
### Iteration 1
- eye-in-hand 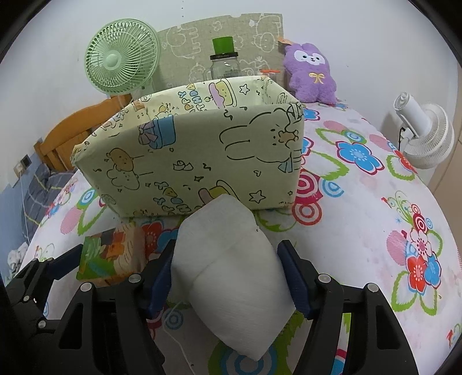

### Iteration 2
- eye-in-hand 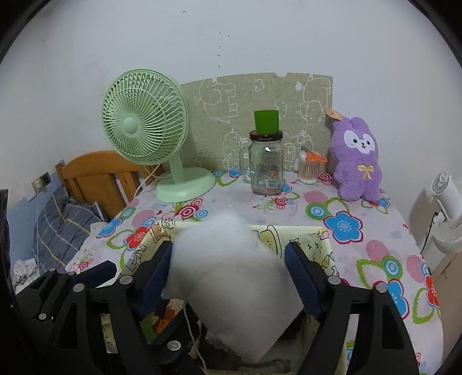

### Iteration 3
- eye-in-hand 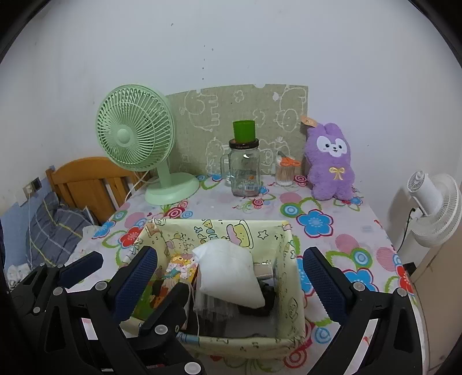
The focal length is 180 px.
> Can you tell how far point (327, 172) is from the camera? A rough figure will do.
39 centimeters
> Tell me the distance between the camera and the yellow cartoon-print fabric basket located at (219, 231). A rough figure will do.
23 centimeters
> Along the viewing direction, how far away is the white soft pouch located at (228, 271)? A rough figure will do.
18 centimeters
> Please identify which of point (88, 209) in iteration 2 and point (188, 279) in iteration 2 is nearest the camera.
Point (188, 279) in iteration 2
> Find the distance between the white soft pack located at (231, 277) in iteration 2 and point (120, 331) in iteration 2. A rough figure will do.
6 centimeters
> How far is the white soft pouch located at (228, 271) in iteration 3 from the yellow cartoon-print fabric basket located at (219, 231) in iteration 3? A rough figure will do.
7 centimeters
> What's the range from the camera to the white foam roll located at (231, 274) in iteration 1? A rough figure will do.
8 centimeters
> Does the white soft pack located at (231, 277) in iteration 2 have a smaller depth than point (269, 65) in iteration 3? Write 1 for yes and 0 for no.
1
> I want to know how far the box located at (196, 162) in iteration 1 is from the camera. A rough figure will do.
12 centimeters
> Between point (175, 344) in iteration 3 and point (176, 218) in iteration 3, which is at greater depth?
Point (176, 218) in iteration 3
